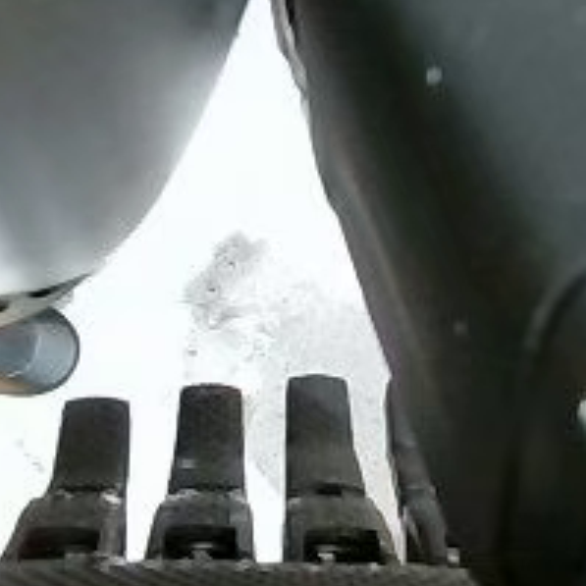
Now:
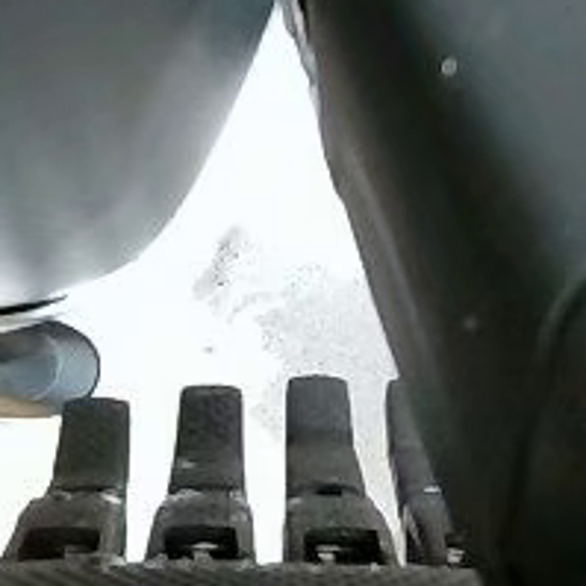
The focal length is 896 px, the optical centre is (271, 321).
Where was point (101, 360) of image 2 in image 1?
[81, 343]
